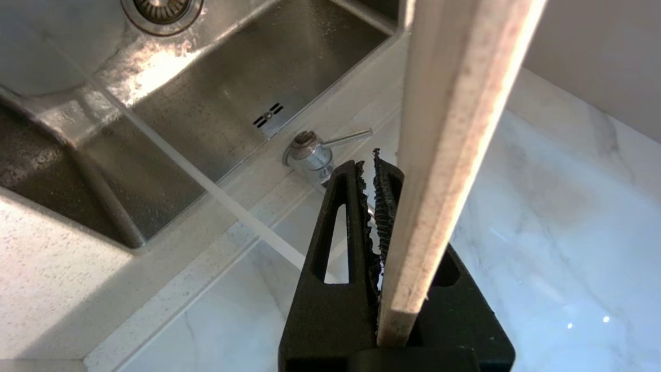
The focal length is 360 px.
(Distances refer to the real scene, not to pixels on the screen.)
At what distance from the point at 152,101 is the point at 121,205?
6.48 inches

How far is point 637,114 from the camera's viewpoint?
59.2 centimetres

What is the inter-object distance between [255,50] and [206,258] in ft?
1.082

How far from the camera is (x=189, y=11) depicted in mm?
520

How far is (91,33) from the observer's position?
0.438 metres

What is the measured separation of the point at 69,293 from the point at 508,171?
60.6 cm

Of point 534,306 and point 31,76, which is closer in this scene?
point 31,76

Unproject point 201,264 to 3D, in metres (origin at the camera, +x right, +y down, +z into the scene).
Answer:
(-0.190, 0.115, 0.535)

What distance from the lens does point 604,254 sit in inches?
20.63

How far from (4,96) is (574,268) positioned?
2.471 ft

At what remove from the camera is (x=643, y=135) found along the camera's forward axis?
1.979ft

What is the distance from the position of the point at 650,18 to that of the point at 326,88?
17.95 inches

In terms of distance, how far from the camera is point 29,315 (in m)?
0.367

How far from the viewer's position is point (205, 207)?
1.591 feet

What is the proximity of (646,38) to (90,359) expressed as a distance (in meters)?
0.888

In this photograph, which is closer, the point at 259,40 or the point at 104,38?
the point at 104,38

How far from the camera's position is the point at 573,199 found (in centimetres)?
55.0

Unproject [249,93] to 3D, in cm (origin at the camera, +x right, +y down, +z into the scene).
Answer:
(-12.1, -13.6, 54.1)

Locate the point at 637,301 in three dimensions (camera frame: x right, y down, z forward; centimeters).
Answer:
(42.7, 16.0, 49.7)

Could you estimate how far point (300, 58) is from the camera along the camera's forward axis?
22.23 inches

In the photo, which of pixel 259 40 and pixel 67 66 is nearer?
pixel 67 66
